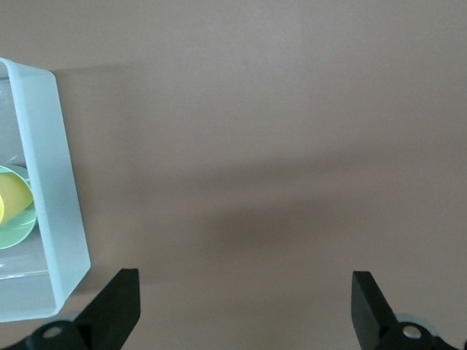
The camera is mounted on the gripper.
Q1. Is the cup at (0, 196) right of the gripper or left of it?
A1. Left.

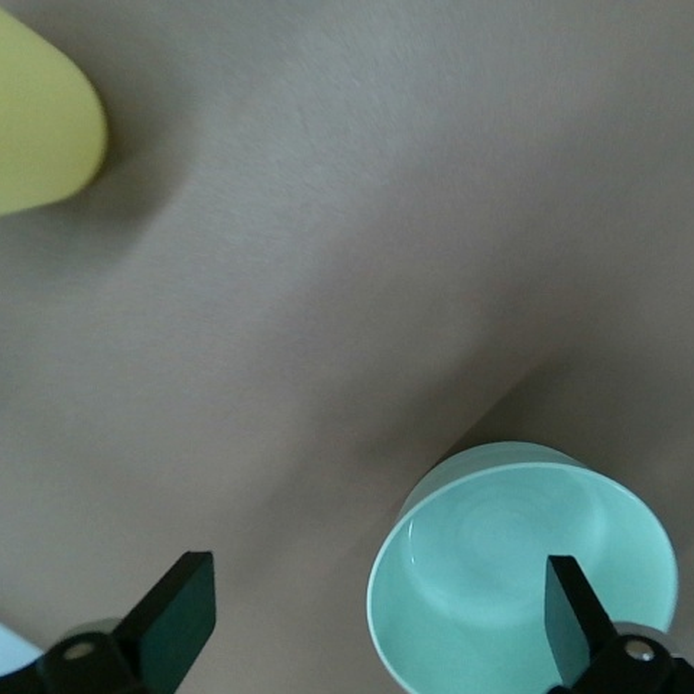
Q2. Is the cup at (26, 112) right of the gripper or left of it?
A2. Left.

